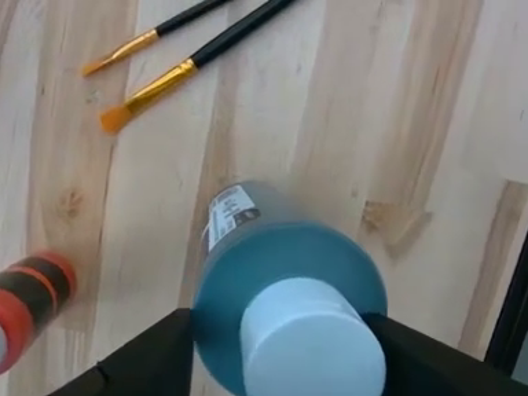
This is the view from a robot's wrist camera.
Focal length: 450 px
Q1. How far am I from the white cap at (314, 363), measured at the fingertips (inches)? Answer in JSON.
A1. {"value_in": 1.1}

